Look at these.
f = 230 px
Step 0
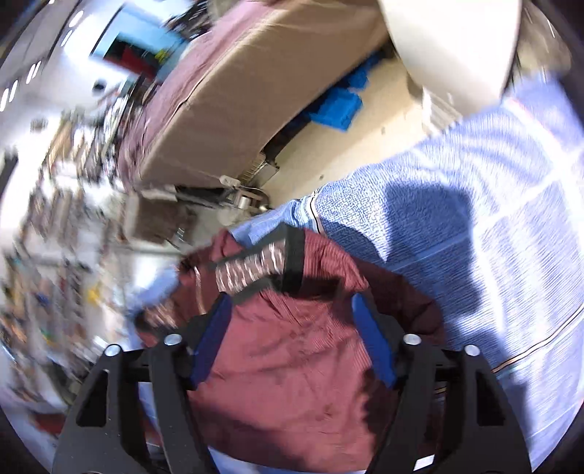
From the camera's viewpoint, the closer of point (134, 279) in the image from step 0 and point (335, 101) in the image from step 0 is point (335, 101) in the image from step 0.
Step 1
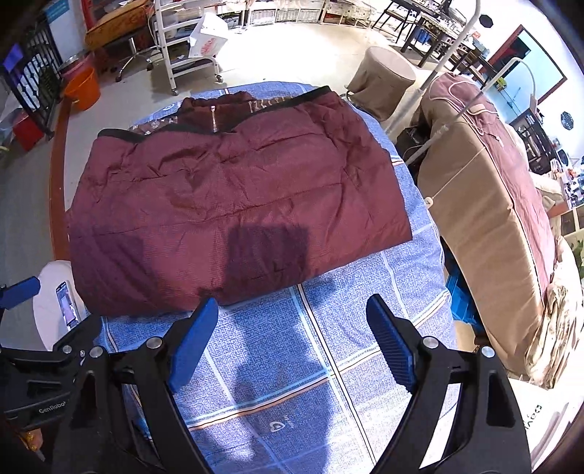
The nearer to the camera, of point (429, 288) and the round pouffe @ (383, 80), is point (429, 288).
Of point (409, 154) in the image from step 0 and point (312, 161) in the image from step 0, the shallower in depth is point (409, 154) in the image from step 0.
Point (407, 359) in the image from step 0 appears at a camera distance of 6.7 centimetres.
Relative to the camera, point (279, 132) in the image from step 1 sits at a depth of 29.7 centimetres.
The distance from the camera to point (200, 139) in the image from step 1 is 28.3 centimetres.
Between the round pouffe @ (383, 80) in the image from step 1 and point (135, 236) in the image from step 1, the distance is 130.8 centimetres.
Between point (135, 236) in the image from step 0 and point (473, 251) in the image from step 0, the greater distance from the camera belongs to point (135, 236) in the image from step 0.
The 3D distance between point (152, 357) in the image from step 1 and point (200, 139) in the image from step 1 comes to 30.0 centimetres.
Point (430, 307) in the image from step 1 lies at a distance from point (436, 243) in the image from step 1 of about 12.7 centimetres.
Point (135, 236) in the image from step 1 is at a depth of 21.2 centimetres.
